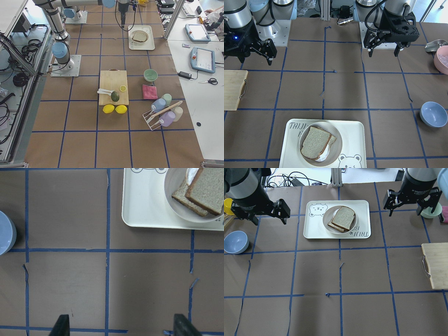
**Question:** up or down in the cam view to aim at the bread seen at (207, 190)
**Answer:** up

**Question:** Could you tell me how far to the left or right the bread seen at (207, 190) is from the fingers, in cm?
**Answer:** 24.4 centimeters to the right

**Question:** find the forward offset of the bread seen at (207, 190) from the fingertips along the approach axis
In cm, please.
**Answer:** 30.4 centimeters

